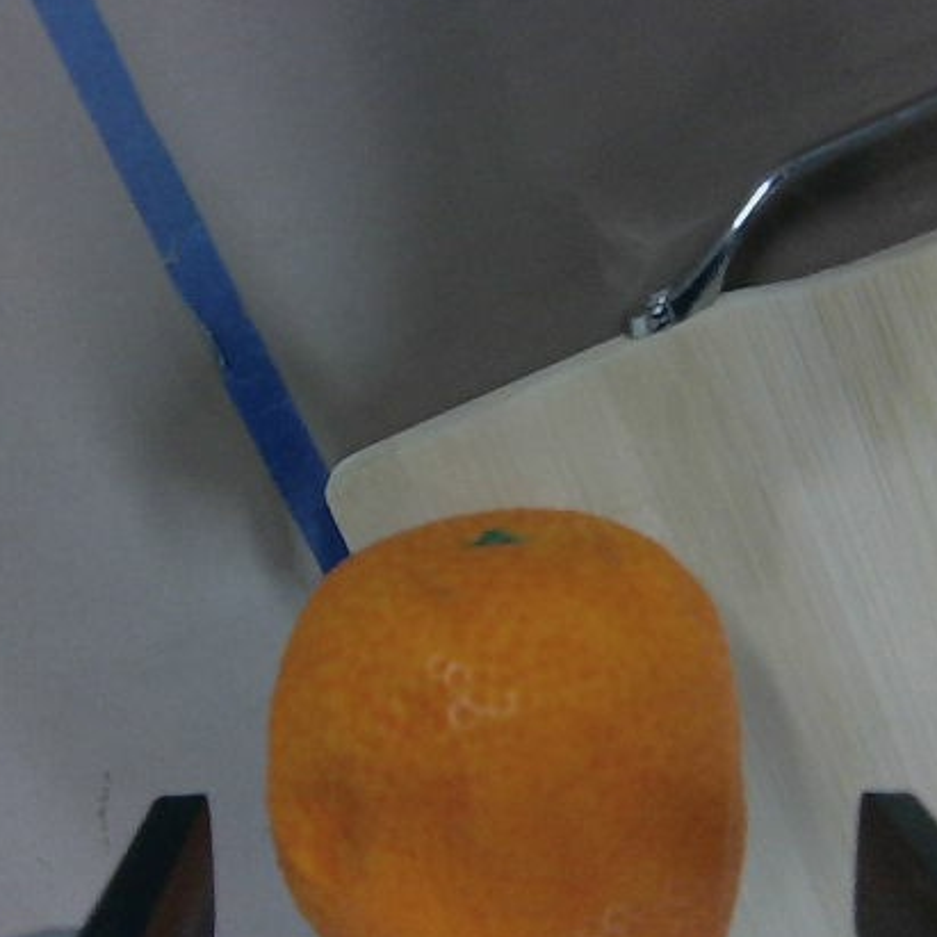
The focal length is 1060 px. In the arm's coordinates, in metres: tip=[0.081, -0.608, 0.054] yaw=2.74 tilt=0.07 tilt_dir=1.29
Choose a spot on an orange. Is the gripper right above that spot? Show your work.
Orange: pixel (507, 785)
Where the gripper would land: (525, 820)
Offset right in the picture: about -0.004 m
Offset up in the picture: about 0.021 m
Picture right, in the arm's axes = (cos(yaw), sin(yaw)) = (cos(2.74), sin(2.74)) = (-0.920, 0.391)
Picture up, in the arm's axes = (-sin(yaw), cos(yaw)) = (-0.391, -0.920)
Move = offset right * picture right + offset up * picture up = -0.004 * (-0.920, 0.391) + 0.021 * (-0.391, -0.920) = (-0.005, -0.021) m
Goal = tip + move = (0.081, -0.608) + (-0.005, -0.021) = (0.076, -0.629) m
Distance to move = sqrt((-0.005)^2 + (-0.021)^2) = 0.022 m
Lined up (within 0.02 m)? 0.022 >= 0.02, so no
